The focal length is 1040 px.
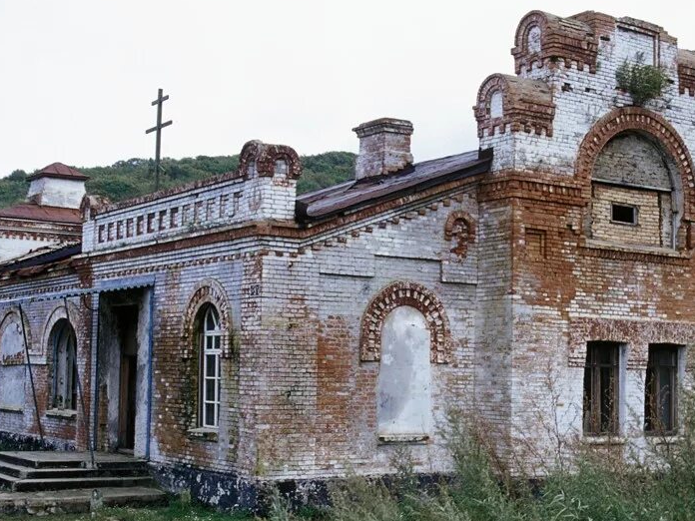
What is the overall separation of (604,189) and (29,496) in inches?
386

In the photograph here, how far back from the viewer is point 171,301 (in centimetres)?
1614

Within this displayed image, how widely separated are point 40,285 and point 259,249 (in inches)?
348

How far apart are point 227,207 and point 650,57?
23.9ft

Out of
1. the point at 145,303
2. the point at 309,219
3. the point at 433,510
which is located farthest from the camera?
the point at 145,303

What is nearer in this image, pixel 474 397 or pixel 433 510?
pixel 433 510

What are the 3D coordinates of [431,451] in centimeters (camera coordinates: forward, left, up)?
(1515, -123, -278)

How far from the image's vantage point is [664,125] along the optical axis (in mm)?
16710

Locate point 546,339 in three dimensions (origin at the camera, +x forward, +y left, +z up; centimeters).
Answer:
(1519, -291, -116)

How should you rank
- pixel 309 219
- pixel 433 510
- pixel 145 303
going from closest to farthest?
pixel 433 510 < pixel 309 219 < pixel 145 303

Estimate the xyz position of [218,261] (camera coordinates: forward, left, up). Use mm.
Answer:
(15010, 1856, -22)

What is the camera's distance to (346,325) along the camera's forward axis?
14551 mm

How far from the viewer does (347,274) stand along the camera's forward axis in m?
14.6

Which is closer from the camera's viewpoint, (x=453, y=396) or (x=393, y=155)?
(x=453, y=396)

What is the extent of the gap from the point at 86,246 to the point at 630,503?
14157 millimetres

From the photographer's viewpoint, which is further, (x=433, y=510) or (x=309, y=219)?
(x=309, y=219)

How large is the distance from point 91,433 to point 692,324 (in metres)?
10.2

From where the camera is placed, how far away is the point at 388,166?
62.6 ft

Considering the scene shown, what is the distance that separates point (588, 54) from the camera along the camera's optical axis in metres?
16.0

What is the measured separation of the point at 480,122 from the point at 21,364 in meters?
11.6

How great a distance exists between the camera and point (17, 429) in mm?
21682

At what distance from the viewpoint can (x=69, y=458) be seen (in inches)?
654

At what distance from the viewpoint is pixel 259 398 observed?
1391cm
